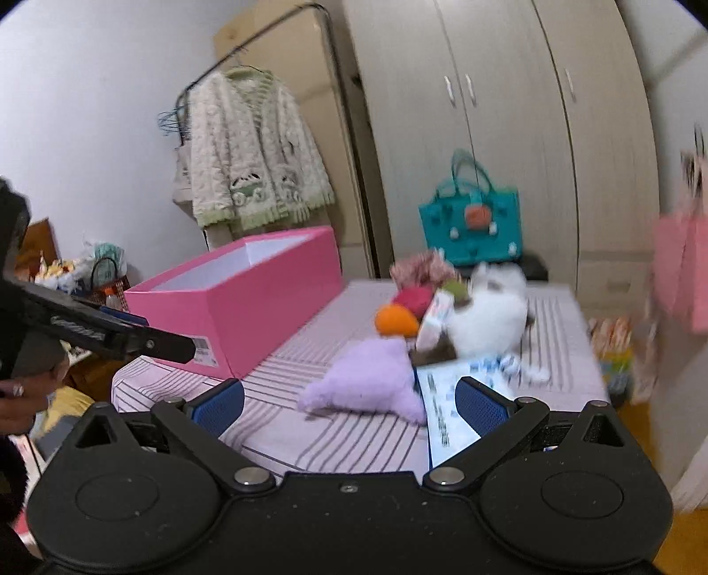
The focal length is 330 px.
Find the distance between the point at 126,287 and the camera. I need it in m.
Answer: Close to 1.172 meters.
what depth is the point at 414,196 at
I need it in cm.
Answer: About 113.3 centimeters.
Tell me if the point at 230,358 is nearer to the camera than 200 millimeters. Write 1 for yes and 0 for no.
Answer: 0
